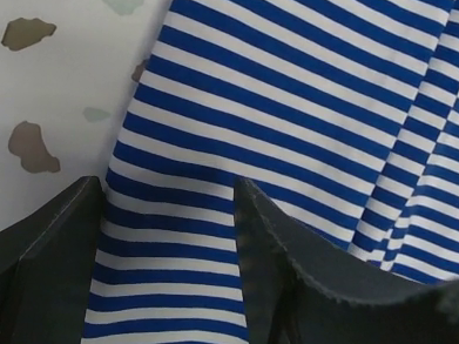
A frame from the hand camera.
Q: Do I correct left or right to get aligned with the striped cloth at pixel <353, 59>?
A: Confirmed: right.
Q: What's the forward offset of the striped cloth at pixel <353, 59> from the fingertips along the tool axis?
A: About 0.04 meters, forward only.
